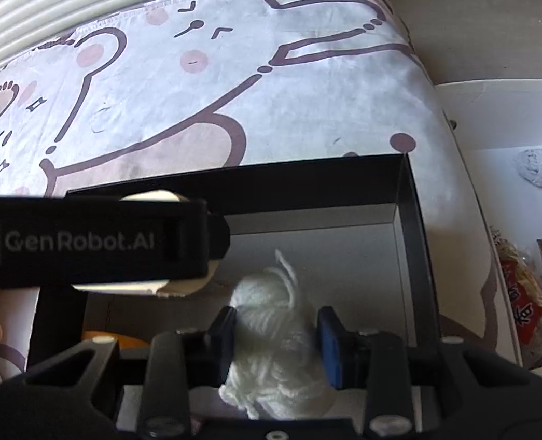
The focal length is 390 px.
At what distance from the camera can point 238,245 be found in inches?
9.75

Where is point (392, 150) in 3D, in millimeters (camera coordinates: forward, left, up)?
(273, -89, 52)

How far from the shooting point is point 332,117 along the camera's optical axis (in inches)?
11.64

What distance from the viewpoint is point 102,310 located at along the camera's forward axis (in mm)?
233

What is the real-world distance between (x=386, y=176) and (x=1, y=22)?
0.624 metres

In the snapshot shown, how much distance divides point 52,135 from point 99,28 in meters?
0.204

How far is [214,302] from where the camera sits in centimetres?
23.2

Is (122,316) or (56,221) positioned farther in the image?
(122,316)

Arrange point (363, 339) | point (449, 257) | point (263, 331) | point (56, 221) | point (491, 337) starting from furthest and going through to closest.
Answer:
point (449, 257) → point (491, 337) → point (263, 331) → point (363, 339) → point (56, 221)

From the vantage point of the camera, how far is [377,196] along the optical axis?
21.3 cm

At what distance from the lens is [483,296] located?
0.705ft

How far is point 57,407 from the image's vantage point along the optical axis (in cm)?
5.6

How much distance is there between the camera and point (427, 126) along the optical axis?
0.282m

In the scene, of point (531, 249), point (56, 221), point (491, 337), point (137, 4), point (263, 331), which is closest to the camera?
point (56, 221)

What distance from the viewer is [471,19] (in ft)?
2.002

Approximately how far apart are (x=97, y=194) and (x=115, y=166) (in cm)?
10.7

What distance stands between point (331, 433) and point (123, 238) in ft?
0.179

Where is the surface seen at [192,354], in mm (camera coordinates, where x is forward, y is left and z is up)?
(94, 20, -35)

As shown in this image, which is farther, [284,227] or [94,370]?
[284,227]

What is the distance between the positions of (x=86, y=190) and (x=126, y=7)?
1.305 feet

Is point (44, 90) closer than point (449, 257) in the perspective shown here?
No

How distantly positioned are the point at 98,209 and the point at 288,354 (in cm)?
7.9

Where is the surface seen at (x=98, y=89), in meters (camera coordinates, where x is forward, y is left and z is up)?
(0.386, 0.194, 0.146)
